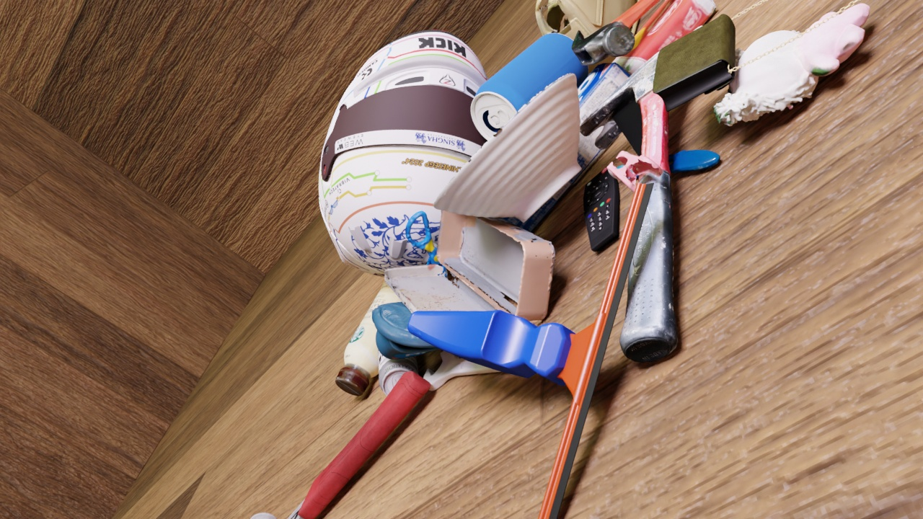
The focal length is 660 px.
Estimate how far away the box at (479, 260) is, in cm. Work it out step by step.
Edges: (384, 274), (550, 288)
Real size ≈ 16.4 cm
Size in pixels = √((550 − 384)² + (288 − 274)²) = 167 px
Depth = focal length × real size ÷ size in pixels = 660 × 16.4 ÷ 167 = 64.8 cm
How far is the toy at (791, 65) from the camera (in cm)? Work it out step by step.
Edges: (718, 120), (868, 6)
Real size ≈ 13.6 cm
Size in pixels = √((868 − 718)² + (120 − 6)²) = 188 px
Depth = focal length × real size ÷ size in pixels = 660 × 13.6 ÷ 188 = 47.7 cm
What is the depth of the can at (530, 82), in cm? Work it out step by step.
Edges: (470, 116), (573, 52)
Real size ≈ 14.1 cm
Size in pixels = √((573 − 470)² + (116 − 52)²) = 121 px
Depth = focal length × real size ÷ size in pixels = 660 × 14.1 ÷ 121 = 76.9 cm
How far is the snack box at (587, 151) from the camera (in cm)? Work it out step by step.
Edges: (620, 66), (527, 230)
Real size ≈ 21.2 cm
Size in pixels = √((620 − 527)² + (230 − 66)²) = 189 px
Depth = focal length × real size ÷ size in pixels = 660 × 21.2 ÷ 189 = 74.0 cm
